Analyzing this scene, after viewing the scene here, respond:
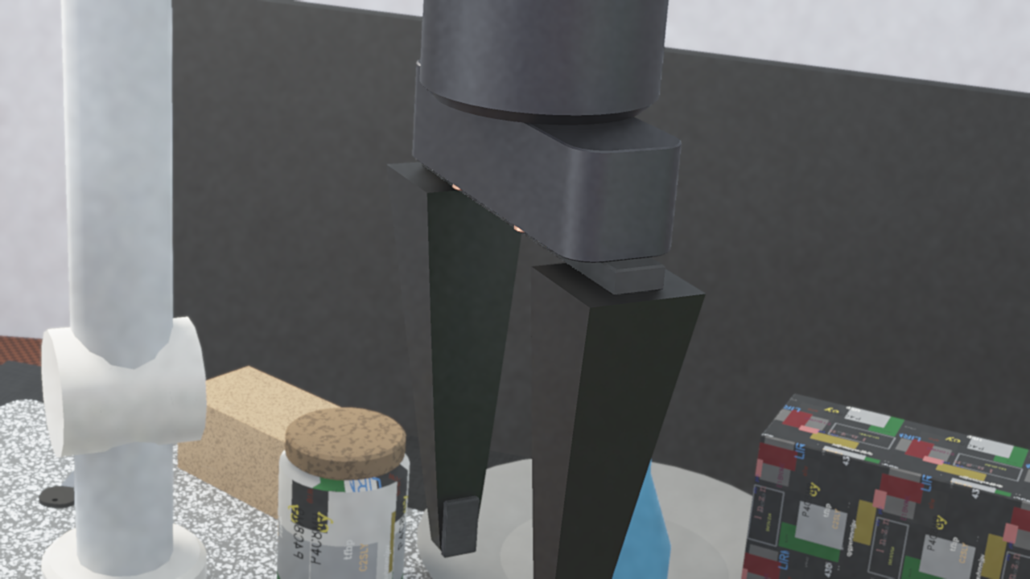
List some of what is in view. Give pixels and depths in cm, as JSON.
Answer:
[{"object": "key", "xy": [59, 494], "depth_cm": 106.7}]

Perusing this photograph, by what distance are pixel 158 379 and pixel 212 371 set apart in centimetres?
65.9

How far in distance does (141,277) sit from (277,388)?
26.8cm

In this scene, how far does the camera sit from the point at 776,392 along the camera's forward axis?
4.548 feet

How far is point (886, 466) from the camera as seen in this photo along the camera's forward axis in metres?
0.762

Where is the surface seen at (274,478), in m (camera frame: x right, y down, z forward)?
(-0.158, 0.125, 1.055)

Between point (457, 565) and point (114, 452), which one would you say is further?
point (457, 565)

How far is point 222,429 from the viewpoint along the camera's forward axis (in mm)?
1079

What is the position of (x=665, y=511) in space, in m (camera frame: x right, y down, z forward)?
(0.104, 0.152, 1.102)

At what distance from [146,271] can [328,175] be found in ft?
1.902

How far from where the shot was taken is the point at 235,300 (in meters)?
1.500

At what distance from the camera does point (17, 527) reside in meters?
1.030

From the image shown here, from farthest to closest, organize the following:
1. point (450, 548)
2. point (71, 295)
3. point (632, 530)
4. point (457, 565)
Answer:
point (457, 565) > point (71, 295) > point (632, 530) > point (450, 548)

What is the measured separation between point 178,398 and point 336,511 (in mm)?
112

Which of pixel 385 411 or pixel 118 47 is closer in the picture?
pixel 118 47

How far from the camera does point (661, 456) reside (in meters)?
1.435

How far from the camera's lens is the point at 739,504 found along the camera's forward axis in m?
1.101

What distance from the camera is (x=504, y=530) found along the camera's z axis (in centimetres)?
106.2
